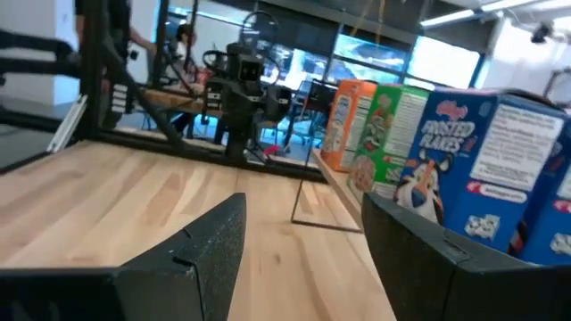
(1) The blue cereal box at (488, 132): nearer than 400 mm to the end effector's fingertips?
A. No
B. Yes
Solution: B
